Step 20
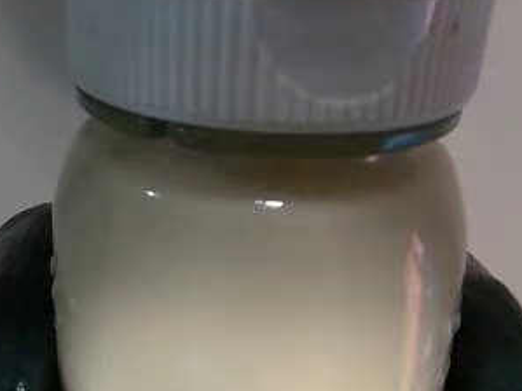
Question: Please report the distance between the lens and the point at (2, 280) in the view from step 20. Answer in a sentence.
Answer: Along the camera's viewing axis, the point at (2, 280) in the view from step 20 is 0.067 m out.

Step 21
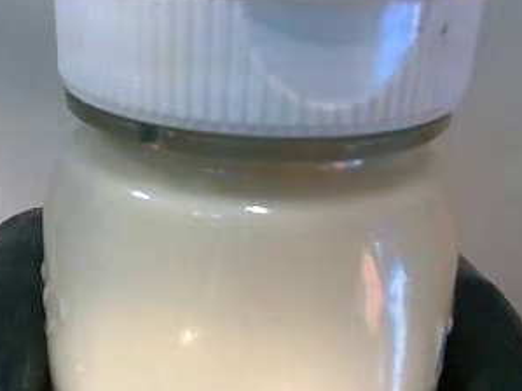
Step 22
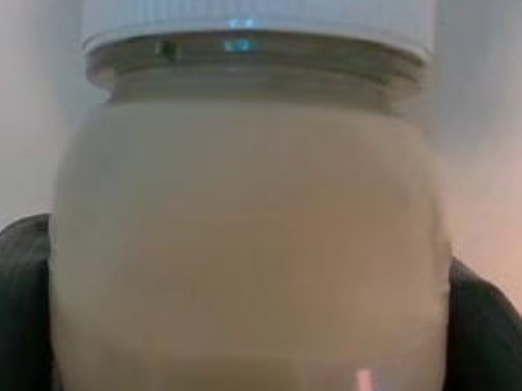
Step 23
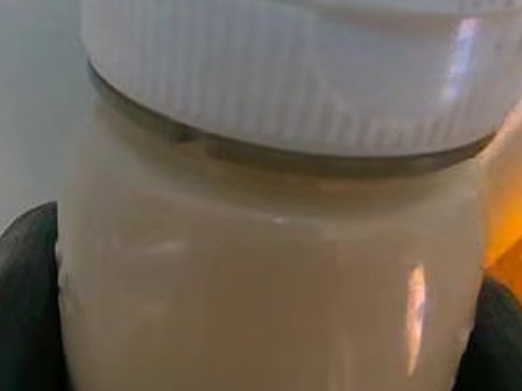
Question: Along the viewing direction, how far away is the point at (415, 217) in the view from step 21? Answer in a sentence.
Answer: The distance between the lens and the point at (415, 217) in the view from step 21 is 0.063 m.

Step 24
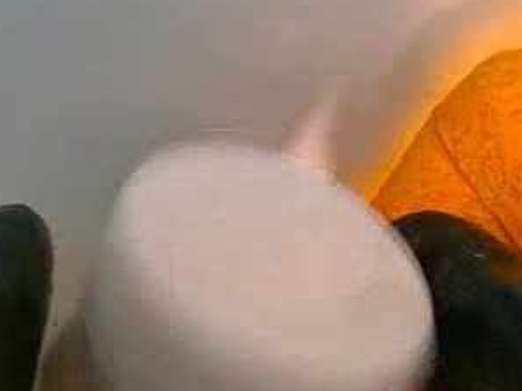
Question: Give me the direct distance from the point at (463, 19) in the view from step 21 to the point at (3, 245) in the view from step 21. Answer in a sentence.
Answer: The point at (3, 245) in the view from step 21 lies at a distance from the point at (463, 19) in the view from step 21 of about 0.049 m.

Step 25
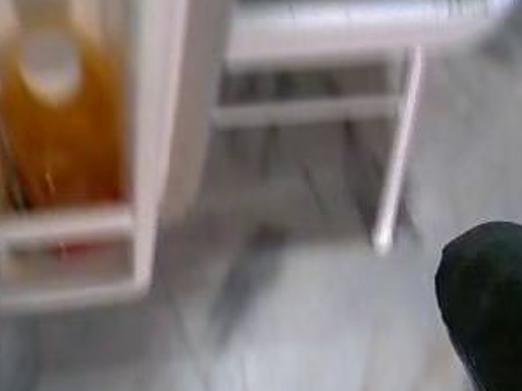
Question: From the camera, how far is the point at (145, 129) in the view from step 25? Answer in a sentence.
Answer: The camera sees the point at (145, 129) in the view from step 25 at a depth of 0.296 m.

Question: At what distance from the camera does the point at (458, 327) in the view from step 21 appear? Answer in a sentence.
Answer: As far as I can tell, the point at (458, 327) in the view from step 21 is 0.070 m from the camera.

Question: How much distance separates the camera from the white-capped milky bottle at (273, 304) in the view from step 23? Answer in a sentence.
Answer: The camera is separated from the white-capped milky bottle at (273, 304) in the view from step 23 by 0.056 m.

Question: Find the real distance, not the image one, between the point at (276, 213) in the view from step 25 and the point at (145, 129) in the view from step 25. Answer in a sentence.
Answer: The Euclidean distance from the point at (276, 213) in the view from step 25 to the point at (145, 129) in the view from step 25 measures 0.582 m.

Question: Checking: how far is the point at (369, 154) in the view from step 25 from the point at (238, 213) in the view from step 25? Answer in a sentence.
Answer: The segment joining the point at (369, 154) in the view from step 25 and the point at (238, 213) in the view from step 25 has a length of 0.189 m.

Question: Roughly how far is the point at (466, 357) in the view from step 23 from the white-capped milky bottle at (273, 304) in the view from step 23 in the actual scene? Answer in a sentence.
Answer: A straight line from the point at (466, 357) in the view from step 23 to the white-capped milky bottle at (273, 304) in the view from step 23 would be 0.022 m long.

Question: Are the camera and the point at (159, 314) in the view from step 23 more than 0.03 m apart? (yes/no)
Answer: Yes.

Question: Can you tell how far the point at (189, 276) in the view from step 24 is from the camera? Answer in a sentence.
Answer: The camera sees the point at (189, 276) in the view from step 24 at a depth of 0.071 m.

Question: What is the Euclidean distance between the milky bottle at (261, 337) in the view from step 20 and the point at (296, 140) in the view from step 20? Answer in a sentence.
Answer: Going straight from the milky bottle at (261, 337) in the view from step 20 to the point at (296, 140) in the view from step 20 covers 0.016 m.

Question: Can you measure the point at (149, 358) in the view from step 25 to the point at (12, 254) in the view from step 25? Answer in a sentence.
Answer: In the real scene, the point at (149, 358) in the view from step 25 and the point at (12, 254) in the view from step 25 are separated by 0.354 m, point to point.

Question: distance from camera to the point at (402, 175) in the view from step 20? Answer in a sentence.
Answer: Along the camera's viewing axis, the point at (402, 175) in the view from step 20 is 0.065 m out.

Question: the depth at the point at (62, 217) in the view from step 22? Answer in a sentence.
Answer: The depth of the point at (62, 217) in the view from step 22 is 0.066 m.

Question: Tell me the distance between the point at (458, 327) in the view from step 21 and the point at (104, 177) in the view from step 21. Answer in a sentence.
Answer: distance from the point at (458, 327) in the view from step 21 to the point at (104, 177) in the view from step 21 is roughly 0.037 m

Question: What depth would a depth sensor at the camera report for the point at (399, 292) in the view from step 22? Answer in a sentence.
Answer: The range from the camera to the point at (399, 292) in the view from step 22 is 0.065 m.

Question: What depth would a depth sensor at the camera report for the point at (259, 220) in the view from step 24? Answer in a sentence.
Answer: The point at (259, 220) in the view from step 24 sits 0.081 m from the camera.

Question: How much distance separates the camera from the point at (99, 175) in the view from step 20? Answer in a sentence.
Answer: The camera sees the point at (99, 175) in the view from step 20 at a depth of 0.062 m.

